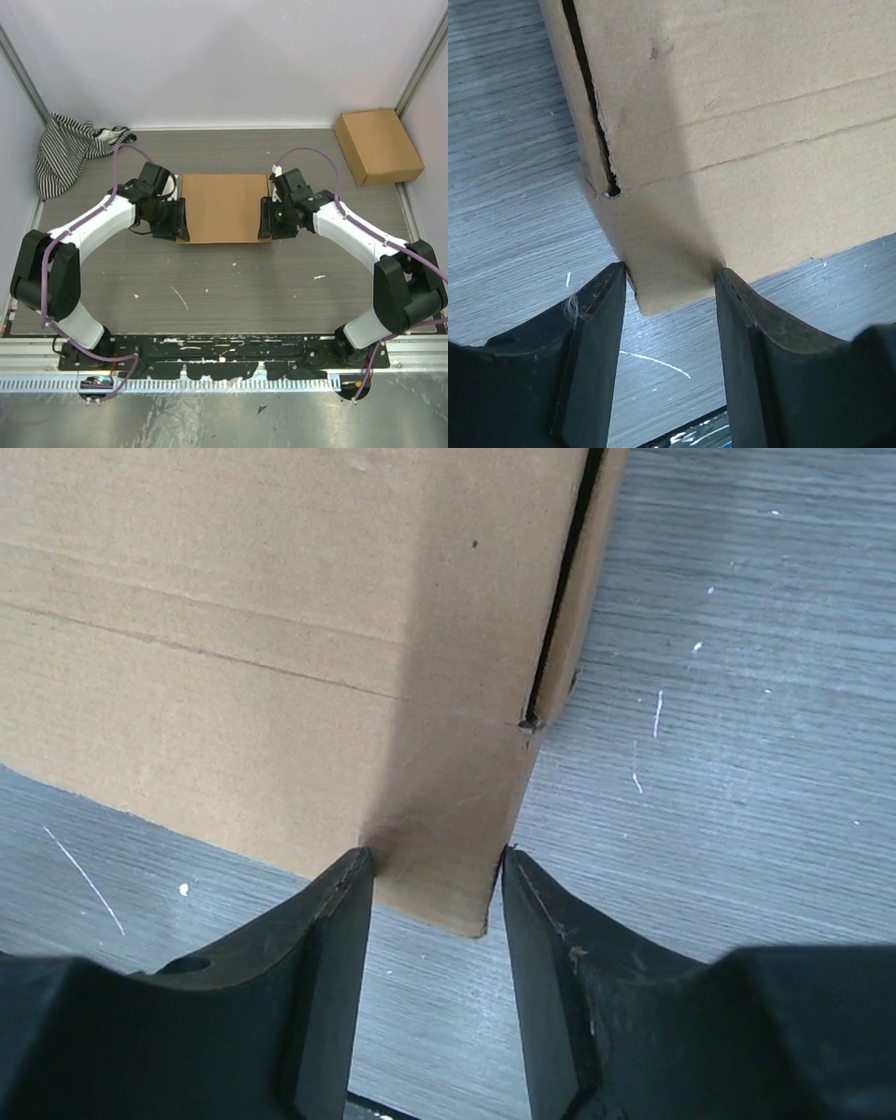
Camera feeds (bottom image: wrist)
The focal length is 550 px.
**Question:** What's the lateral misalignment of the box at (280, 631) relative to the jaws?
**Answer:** Left 1.5 inches

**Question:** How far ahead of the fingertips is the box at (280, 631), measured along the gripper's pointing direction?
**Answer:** 1.4 inches

